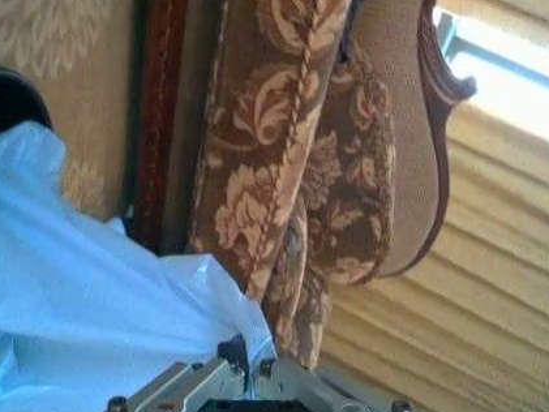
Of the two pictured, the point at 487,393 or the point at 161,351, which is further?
the point at 487,393

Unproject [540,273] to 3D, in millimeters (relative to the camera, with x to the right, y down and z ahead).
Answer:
(1527, 293, 2652)

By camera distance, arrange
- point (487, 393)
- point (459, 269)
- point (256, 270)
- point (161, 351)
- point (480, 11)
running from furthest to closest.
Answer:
point (487, 393)
point (459, 269)
point (480, 11)
point (256, 270)
point (161, 351)

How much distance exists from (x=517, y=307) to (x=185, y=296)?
3007mm

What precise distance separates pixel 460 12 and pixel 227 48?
1.782m

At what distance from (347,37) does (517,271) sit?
75.30 inches

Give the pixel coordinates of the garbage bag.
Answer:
(37, 313)

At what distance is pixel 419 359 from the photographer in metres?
3.225

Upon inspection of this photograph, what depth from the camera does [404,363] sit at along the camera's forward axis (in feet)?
10.803

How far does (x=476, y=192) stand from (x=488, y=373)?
1097 millimetres

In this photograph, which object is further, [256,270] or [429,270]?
[429,270]

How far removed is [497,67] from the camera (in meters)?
2.319

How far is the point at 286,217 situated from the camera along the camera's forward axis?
1015 mm

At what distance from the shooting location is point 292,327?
64.38 inches

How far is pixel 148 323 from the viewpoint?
8.66 inches

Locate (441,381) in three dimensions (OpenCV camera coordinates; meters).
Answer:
(1.200, 0.959, 3.240)

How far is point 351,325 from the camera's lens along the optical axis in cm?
335.3

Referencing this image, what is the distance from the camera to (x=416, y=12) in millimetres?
1653
